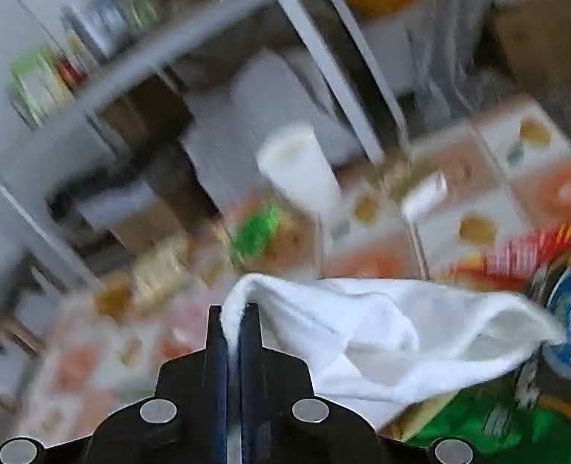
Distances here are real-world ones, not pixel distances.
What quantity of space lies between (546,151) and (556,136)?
2.4 centimetres

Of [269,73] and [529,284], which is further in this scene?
[269,73]

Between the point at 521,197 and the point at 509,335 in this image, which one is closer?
the point at 509,335

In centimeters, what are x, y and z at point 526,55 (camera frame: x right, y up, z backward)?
(73.1, 50.9, -115.4)

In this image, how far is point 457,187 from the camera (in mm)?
417

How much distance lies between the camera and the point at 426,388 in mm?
135

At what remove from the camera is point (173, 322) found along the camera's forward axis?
0.500 metres

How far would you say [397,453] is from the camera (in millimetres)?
73

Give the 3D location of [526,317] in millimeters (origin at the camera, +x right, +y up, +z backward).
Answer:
(89, -32, -149)

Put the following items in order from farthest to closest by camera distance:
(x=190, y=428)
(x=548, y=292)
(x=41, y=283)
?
(x=41, y=283) > (x=548, y=292) > (x=190, y=428)

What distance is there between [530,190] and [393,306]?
0.959ft

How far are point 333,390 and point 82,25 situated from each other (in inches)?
45.29

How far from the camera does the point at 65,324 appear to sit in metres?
0.635

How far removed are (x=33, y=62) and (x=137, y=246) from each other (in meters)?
0.696

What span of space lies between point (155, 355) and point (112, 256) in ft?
4.543

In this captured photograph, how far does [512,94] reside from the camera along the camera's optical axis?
1088 millimetres

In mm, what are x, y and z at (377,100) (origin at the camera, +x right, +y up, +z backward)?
(341, 471, -1585)

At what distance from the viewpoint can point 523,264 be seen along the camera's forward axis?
23.1 centimetres

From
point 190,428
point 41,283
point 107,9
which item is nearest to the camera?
point 190,428

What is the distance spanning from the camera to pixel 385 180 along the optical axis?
1.453 feet

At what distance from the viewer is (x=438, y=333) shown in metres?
0.141

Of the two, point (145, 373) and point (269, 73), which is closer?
point (145, 373)

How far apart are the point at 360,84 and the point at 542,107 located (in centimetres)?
65.9
